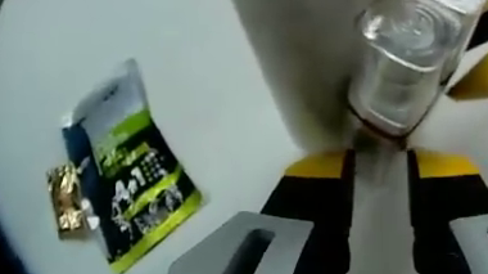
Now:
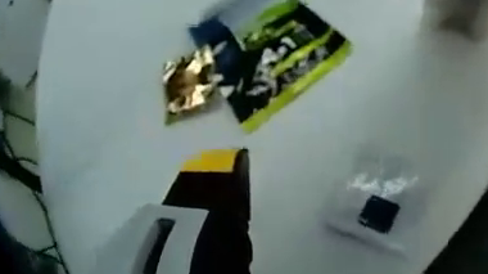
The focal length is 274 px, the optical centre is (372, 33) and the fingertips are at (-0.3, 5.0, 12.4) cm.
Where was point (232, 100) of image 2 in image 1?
[104, 231]
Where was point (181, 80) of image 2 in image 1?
[59, 197]
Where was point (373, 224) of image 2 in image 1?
out of view
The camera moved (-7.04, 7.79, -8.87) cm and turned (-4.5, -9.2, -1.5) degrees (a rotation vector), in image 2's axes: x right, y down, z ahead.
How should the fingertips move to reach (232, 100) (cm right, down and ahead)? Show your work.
In image 1: (104, 231)
Lens distortion: too large to triangulate
Depth ~ 20.2 cm
Right of the camera ~ -11.6 cm
Down from the camera ~ 5.5 cm
Offset = (right, down, depth) - fingertips = (-11.6, 5.5, 20.2) - (-0.3, 5.0, 12.4) = (-11.3, 0.5, 7.8) cm
If I closed now, would that point be between the fingertips? no
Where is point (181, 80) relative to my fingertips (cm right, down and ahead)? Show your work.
In image 1: (59, 197)
Lens distortion: too large to triangulate
Depth ~ 21.0 cm
Right of the camera ~ -18.0 cm
Down from the camera ~ 4.4 cm
Offset = (right, down, depth) - fingertips = (-18.0, 4.4, 21.0) - (-0.3, 5.0, 12.4) = (-17.7, -0.6, 8.6) cm
If I closed now, would that point be between the fingertips? no
